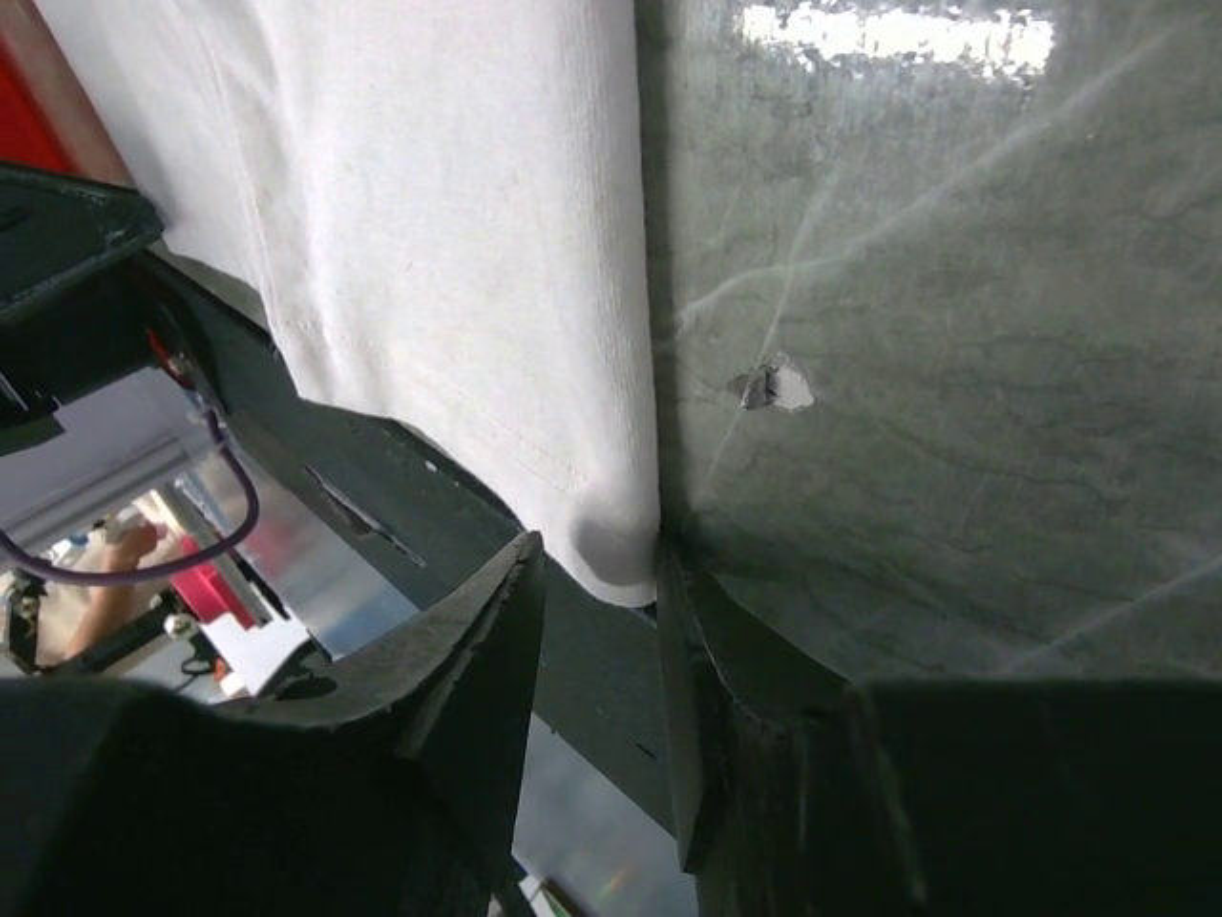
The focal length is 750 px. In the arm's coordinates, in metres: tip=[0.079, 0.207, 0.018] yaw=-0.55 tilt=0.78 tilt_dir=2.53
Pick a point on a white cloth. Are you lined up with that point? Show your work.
White cloth: at (413, 170)
Spot straight below the gripper: (599, 547)
Error right in the image ≈ -0.054 m
Error up in the image ≈ 0.057 m
Image right, in the arm's axes = (cos(yaw), sin(yaw)) = (cos(-0.55), sin(-0.55)) = (0.853, -0.523)
Image up, in the arm's axes = (-sin(yaw), cos(yaw)) = (0.523, 0.853)
Move = error right × image right + error up × image up = -0.054 × (0.853, -0.523) + 0.057 × (0.523, 0.853) = (-0.016, 0.077) m
Goal = tip + move = (0.079, 0.207) + (-0.016, 0.077) = (0.063, 0.284) m
Length of the move = √((-0.016)² + 0.077²) = 0.079 m
Lined up (within 0.02 m)? 0.079 ≥ 0.02, so no
